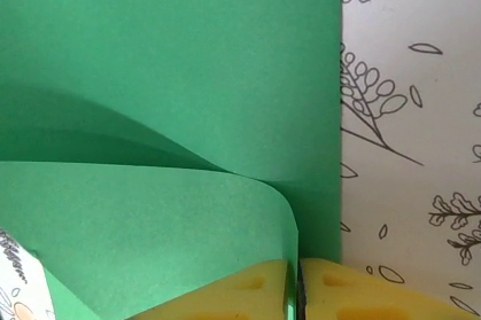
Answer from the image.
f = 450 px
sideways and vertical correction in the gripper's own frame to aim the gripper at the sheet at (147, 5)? 2.9 cm left, 5.3 cm up
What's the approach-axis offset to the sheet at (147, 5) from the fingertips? 1.9 cm
